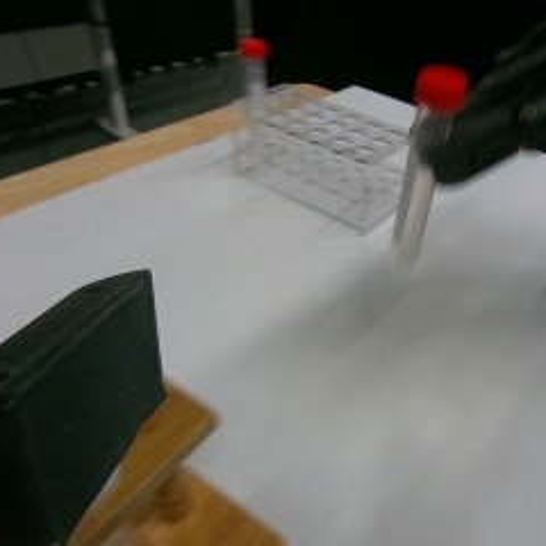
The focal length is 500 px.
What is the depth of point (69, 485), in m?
0.066
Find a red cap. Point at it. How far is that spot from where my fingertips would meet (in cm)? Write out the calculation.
Where the fingertips would meet: at (388, 306), depth ≈ 11.4 cm
Red cap: at (444, 80), depth ≈ 21.0 cm
Ahead = object depth - fingertip depth = 21.0 - 11.4 = 9.6 cm
Right of the fingertips ≈ 3.2 cm
Down from the fingertips ≈ -9.0 cm
Distance = sqrt(ahead^2 + right^2 + down^2) = sqrt(9.6^2 + 3.2^2 + (-9.0)^2) = 13.5 cm
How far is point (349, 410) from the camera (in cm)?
29.5
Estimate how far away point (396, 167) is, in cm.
47.5
